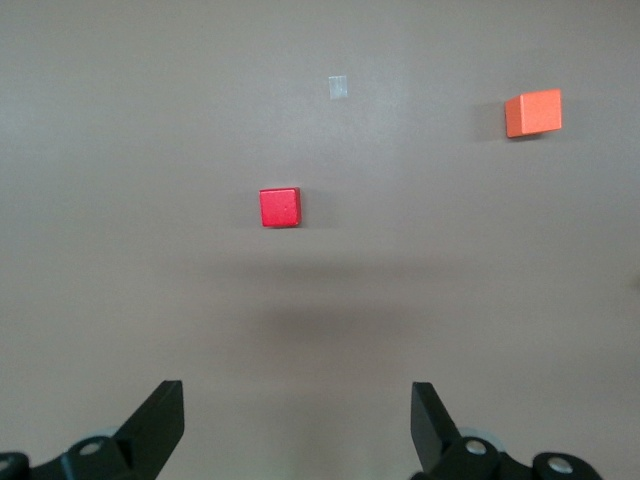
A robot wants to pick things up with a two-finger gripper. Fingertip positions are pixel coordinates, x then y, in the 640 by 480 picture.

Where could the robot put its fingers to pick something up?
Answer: [[517, 83], [541, 146]]

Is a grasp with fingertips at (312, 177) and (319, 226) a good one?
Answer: No

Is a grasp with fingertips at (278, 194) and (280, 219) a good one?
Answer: No

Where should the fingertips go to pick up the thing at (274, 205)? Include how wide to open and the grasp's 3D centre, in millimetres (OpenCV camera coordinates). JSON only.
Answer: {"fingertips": [[257, 208], [307, 204]], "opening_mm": 73, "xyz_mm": [-58, -54, 553]}

